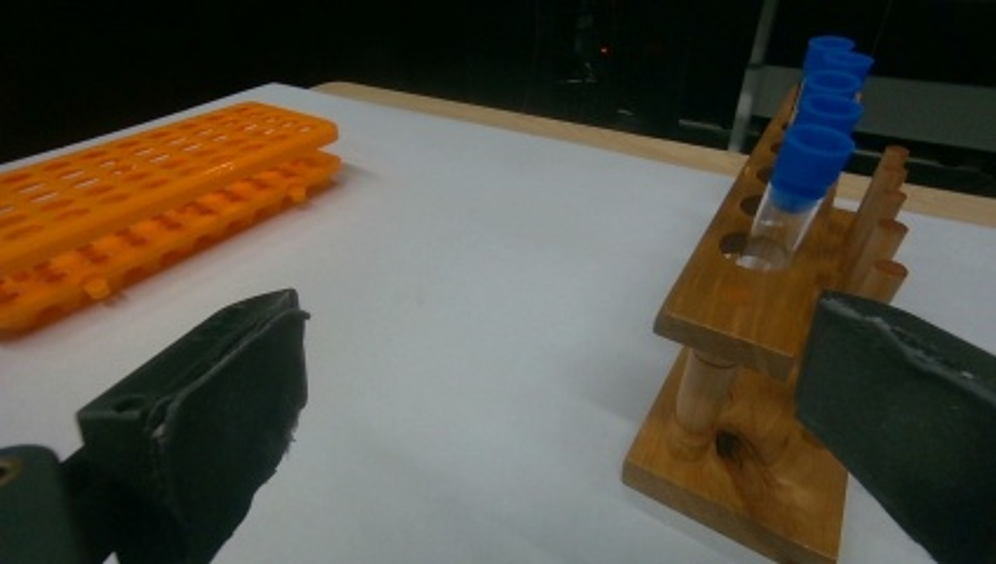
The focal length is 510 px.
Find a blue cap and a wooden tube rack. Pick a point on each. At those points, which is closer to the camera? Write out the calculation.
Blue cap: at (818, 146), depth ≈ 13.5 cm
Wooden tube rack: at (748, 475), depth ≈ 17.5 cm
Compare the depths: 13.5 < 17.5
Closer to the camera: blue cap
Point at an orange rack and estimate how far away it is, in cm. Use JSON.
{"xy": [116, 207], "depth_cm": 28.6}
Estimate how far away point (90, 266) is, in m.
0.287
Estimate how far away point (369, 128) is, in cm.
51.4
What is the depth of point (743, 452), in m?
0.182
